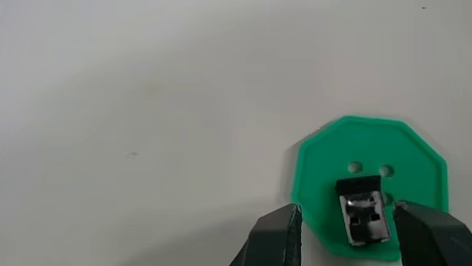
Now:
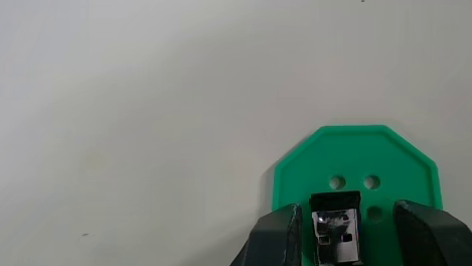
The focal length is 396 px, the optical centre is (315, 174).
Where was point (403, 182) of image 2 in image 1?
[413, 176]
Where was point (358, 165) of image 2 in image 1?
[376, 154]
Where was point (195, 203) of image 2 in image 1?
[221, 165]
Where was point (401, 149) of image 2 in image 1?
[416, 146]
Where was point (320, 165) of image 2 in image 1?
[341, 149]
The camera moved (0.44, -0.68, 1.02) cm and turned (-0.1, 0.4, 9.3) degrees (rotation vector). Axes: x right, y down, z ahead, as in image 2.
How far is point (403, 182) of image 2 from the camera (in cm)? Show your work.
Match in image 1: (413, 176)
Lens distortion: small
With the camera's turn undone = (413, 176) rotated by (0.1, -0.4, -9.3) degrees = (409, 160)
Disparity in y = 160 − 182 = -22 px
Pixels from centre = 160 − 174 = -14 px
Depth = (focal length × move down − pixels from centre × move ahead) ÷ disparity = (396 × (-0.68) − (-14) × 1.02) ÷ (-22) = (-269.28 − (-14.28)) ÷ (-22) = -255 ÷ (-22) = 11.6 cm
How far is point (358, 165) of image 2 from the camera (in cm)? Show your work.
Match in image 1: (376, 154)
Lens distortion: small
With the camera's turn undone = (376, 154) rotated by (0.1, -0.4, -9.3) degrees = (369, 144)
Disparity in y = 144 − 165 = -21 px
Pixels from centre = 144 − 174 = -30 px
Depth = (focal length × move down − pixels from centre × move ahead) ÷ disparity = (396 × (-0.68) − (-30) × 1.02) ÷ (-21) = (-269.28 − (-30.6)) ÷ (-21) = -238.68 ÷ (-21) = 11.4 cm
